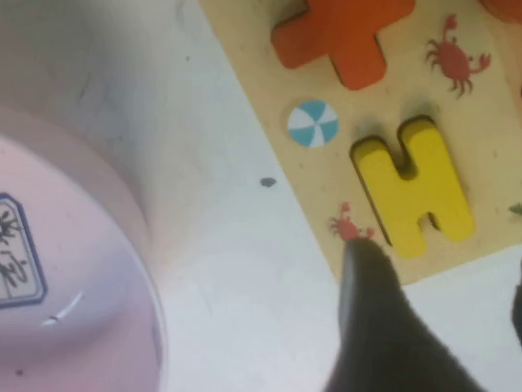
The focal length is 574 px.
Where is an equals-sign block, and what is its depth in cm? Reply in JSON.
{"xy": [415, 184], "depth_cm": 15.9}
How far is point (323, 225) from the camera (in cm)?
17.3
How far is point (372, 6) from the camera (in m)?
0.144
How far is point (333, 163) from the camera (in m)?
0.165
